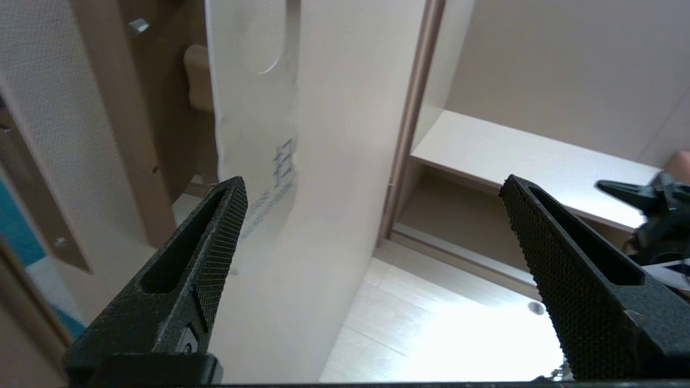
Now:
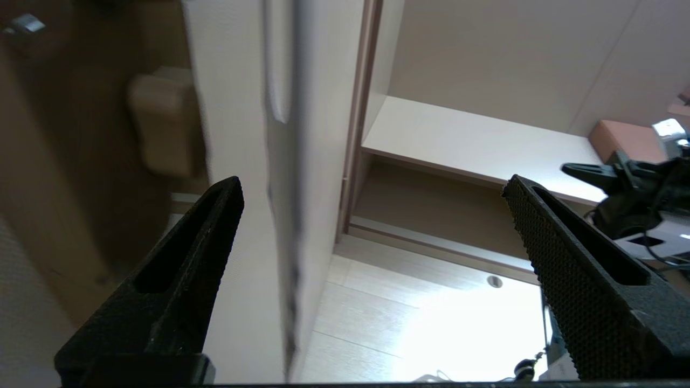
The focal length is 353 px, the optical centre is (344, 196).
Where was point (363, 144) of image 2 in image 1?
[412, 153]
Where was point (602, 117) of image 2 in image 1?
[680, 148]
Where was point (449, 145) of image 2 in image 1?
[501, 162]
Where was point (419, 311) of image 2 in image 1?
[450, 324]
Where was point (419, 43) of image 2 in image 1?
[480, 60]
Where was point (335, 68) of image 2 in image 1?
[384, 76]
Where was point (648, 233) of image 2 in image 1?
[686, 260]
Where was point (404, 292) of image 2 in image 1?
[437, 303]
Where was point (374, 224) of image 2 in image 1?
[417, 234]
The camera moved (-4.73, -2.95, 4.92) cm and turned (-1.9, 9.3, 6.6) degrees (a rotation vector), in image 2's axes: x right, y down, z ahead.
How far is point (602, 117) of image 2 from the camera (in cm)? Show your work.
Match in image 1: (680, 148)
Lens distortion: small
With the camera's turn undone = (680, 148) rotated by (1.9, -9.3, -6.6) degrees = (579, 112)
Shift in x = 579 − 602 = -23 px
Pixels from centre = 579 − 344 = 235 px
Depth = (focal length × move right − pixels from centre × move ahead) / shift = (353 × (-4.73) − 235 × 4.92) / (-23) = (-1669.69 − 1156.2) / (-23) = -2825.89 / (-23) = 122.9 cm
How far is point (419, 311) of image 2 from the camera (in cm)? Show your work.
Match in image 1: (450, 324)
Lens distortion: small
With the camera's turn undone = (450, 324) rotated by (1.9, -9.3, -6.6) degrees = (402, 297)
Shift in x = 402 − 419 = -17 px
Pixels from centre = 402 − 344 = 58 px
Depth = (focal length × move right − pixels from centre × move ahead) / shift = (353 × (-4.73) − 58 × 4.92) / (-17) = (-1669.69 − 285.36) / (-17) = -1955.05 / (-17) = 115.0 cm
